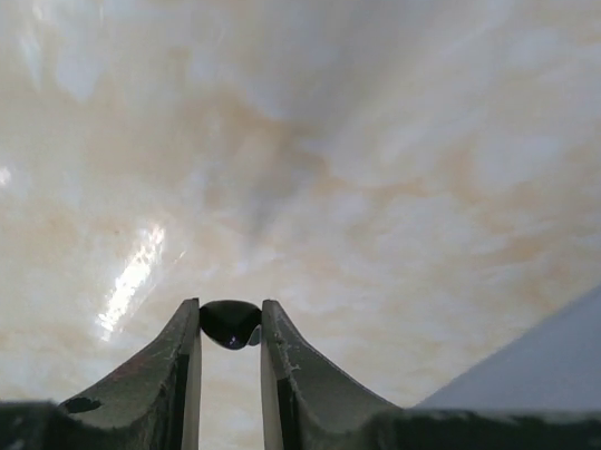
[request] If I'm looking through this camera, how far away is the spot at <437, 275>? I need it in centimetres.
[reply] 20.2 cm
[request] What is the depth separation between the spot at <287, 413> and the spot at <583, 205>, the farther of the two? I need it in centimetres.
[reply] 11.8 cm
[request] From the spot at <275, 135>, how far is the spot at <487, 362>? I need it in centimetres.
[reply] 16.2 cm
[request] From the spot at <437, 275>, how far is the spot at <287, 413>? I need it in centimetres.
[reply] 14.8 cm
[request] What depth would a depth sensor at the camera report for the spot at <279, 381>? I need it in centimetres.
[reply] 8.5 cm
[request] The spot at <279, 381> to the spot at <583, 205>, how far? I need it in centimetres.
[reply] 14.8 cm
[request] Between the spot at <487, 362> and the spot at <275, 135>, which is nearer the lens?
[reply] the spot at <275, 135>
